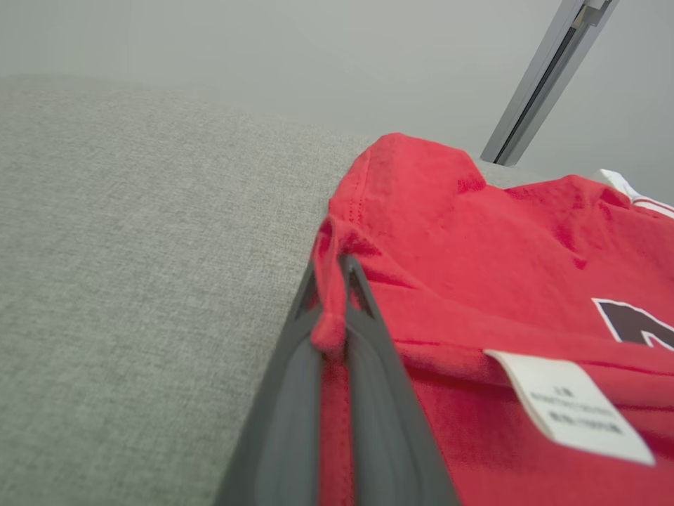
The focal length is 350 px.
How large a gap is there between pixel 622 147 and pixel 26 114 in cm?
78.1

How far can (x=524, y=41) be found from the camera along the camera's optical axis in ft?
1.557

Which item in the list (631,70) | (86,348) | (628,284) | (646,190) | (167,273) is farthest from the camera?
(646,190)

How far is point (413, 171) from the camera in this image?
0.209 m

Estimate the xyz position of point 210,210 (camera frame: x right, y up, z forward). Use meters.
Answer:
(-0.064, 0.022, 0.176)

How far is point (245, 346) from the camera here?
0.413 feet

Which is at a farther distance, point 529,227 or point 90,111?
point 90,111

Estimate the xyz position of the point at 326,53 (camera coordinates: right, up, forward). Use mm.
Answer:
(-16, 300, 508)

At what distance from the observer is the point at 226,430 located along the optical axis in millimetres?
105

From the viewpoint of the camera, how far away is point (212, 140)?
233mm

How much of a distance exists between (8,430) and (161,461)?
1.75 inches

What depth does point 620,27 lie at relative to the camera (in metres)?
0.452

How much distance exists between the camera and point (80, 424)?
9.9 cm

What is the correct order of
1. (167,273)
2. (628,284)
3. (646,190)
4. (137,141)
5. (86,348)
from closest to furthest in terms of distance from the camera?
(86,348), (167,273), (628,284), (137,141), (646,190)

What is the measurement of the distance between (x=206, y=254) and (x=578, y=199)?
23.2cm

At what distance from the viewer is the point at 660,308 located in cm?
17.9

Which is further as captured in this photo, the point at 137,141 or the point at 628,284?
the point at 137,141

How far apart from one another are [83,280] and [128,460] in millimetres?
72

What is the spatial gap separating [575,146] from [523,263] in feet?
1.746

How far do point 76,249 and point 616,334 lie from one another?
9.69 inches

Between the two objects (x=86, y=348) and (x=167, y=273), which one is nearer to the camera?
(x=86, y=348)

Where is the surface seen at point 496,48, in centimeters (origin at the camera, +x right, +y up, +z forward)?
(23.1, 29.7, 48.3)

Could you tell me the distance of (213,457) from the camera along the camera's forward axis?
0.100 meters
